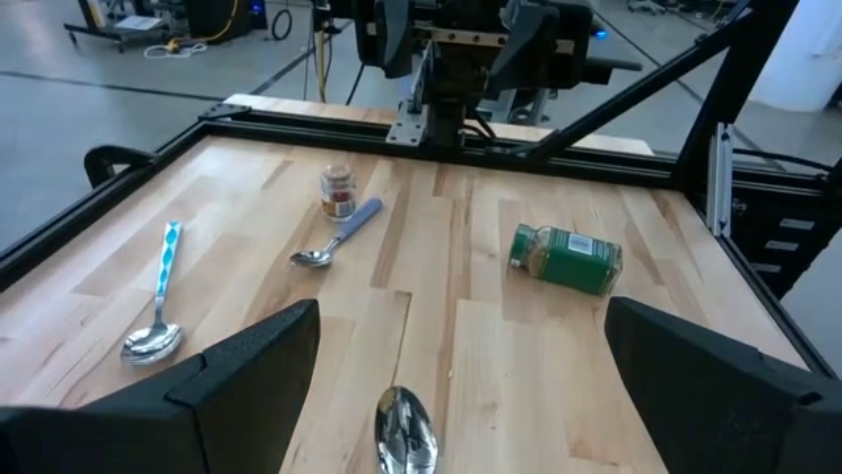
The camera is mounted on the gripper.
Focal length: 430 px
(1) Estimate depth: the spoon at (150,344).
Solution: 12.9 inches
(2) Vertically, in the tool's frame, how far is it from the tool tip's line to the spoon at (150,344)?
Solution: down: 5.2 inches
(3) The spoon at (150,344) on the left side of the tool?
Solution: yes
